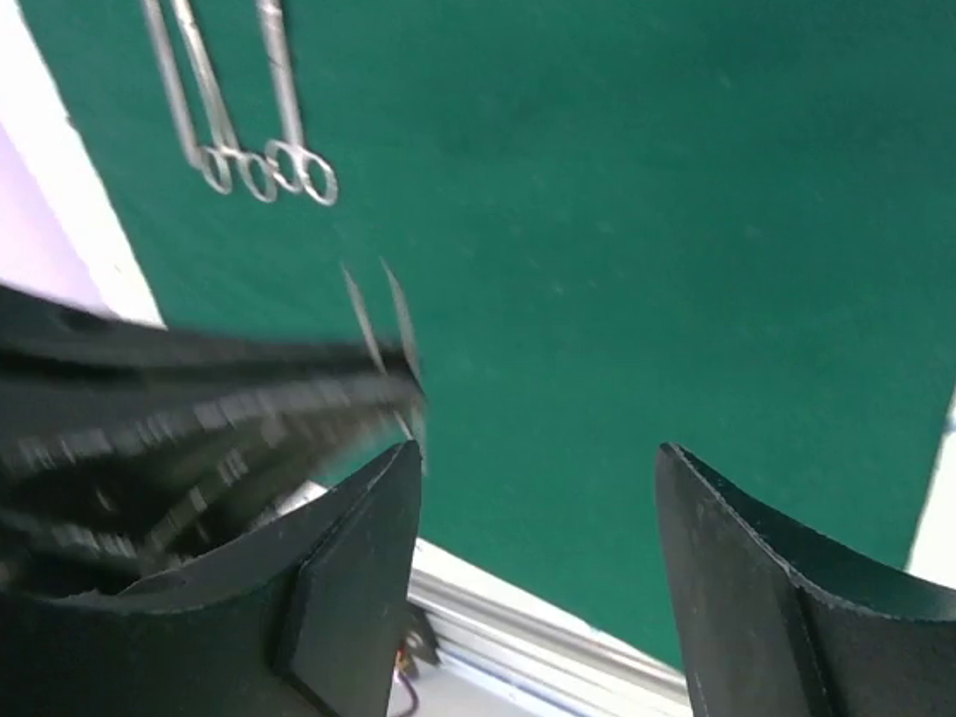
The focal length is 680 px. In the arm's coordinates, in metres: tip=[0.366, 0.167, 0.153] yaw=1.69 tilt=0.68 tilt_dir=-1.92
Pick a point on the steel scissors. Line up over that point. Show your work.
Steel scissors: at (291, 150)
Spot straight below the gripper: (765, 252)
Error right in the picture ≈ -0.268 m
Error up in the picture ≈ -0.005 m, after correcting for the viewing angle (in raw pixels, the point is above the landing spot)
Picture right, in the arm's axes = (cos(yaw), sin(yaw)) = (cos(1.69), sin(1.69)) = (-0.119, 0.993)
Picture up, in the arm's axes = (-sin(yaw), cos(yaw)) = (-0.993, -0.119)
Move = error right · picture right + error up · picture up = -0.268 · (-0.119, 0.993) + (-0.005) · (-0.993, -0.119) = (0.037, -0.266) m
New position = tip + move = (0.366, 0.167) + (0.037, -0.266) = (0.403, -0.099) m
Distance to move = √(0.037² + (-0.266)²) = 0.269 m
Lined up already (within 0.02 m)? 0.269 ≥ 0.02, so no
